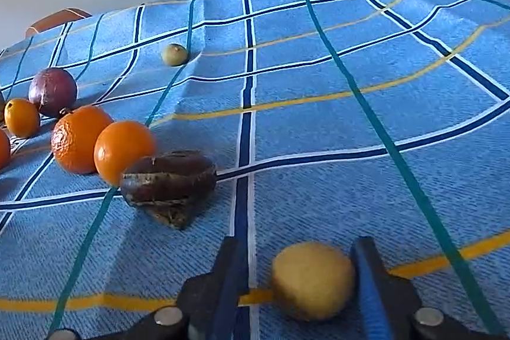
Query: Scanning the photo from top to bottom, do you reach the small tan fruit at (x=173, y=55) after the yellow-brown round fruit at (x=311, y=276)?
Result: No.
Query: After rotating the photo 90 degrees counterclockwise, is the small tan fruit at (x=173, y=55) higher or lower than the yellow-brown round fruit at (x=311, y=276)?
Result: Lower.
Query: If the gripper ignored the item closer to the image's top edge, which of the yellow-brown round fruit at (x=311, y=276) or the small tan fruit at (x=173, y=55) would it pick?
Result: The yellow-brown round fruit.
Query: Would the yellow-brown round fruit at (x=311, y=276) need a longer hook than the small tan fruit at (x=173, y=55) to pull it in to the camera?
Result: No.
Query: In image pixels, stepping by dx = x of the small tan fruit at (x=173, y=55) minus x of the yellow-brown round fruit at (x=311, y=276) moves you which way, right or left?
Result: Left.
Query: Which direction should the yellow-brown round fruit at (x=311, y=276) be pushed, toward the camera or away from the camera, so it ends up the same distance from the lens as the small tan fruit at (x=173, y=55)?
Result: Away from the camera.
